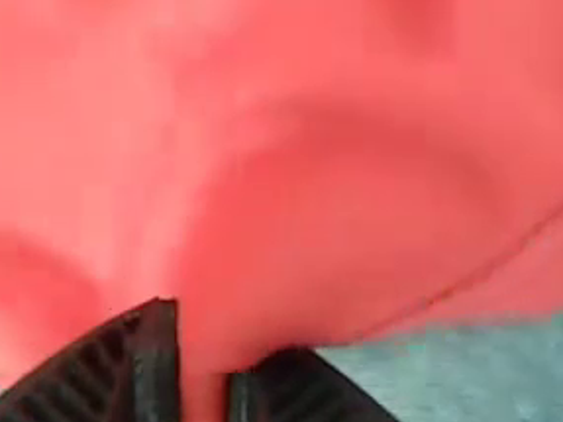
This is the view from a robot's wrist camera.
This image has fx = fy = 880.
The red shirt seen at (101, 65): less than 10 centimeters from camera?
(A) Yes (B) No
B
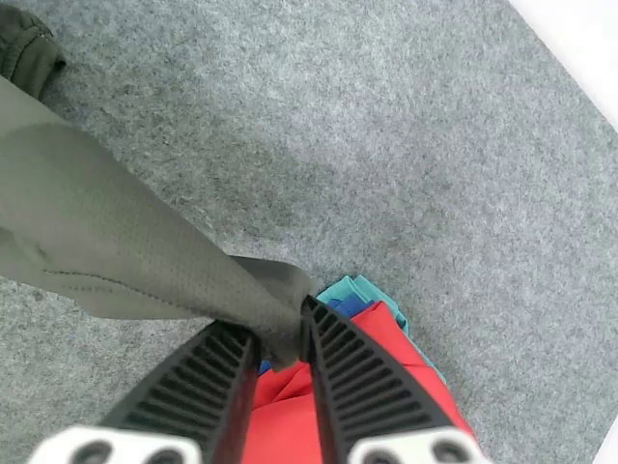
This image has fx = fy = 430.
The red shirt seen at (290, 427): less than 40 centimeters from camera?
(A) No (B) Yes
B
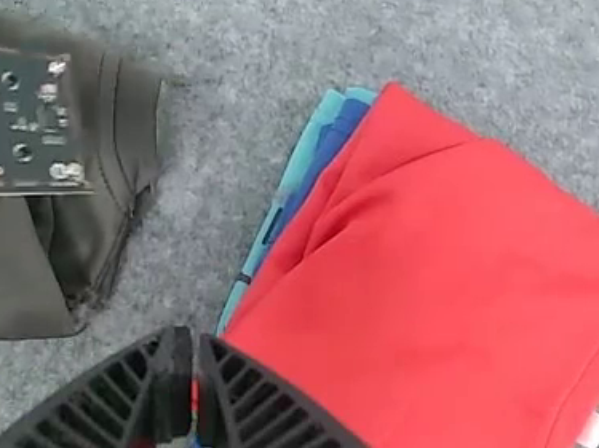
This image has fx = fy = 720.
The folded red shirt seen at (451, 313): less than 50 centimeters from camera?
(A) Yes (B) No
A
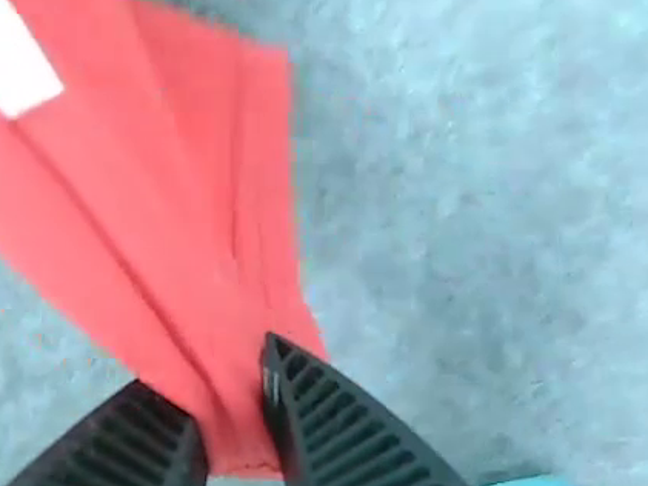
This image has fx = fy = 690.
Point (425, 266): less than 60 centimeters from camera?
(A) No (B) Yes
B
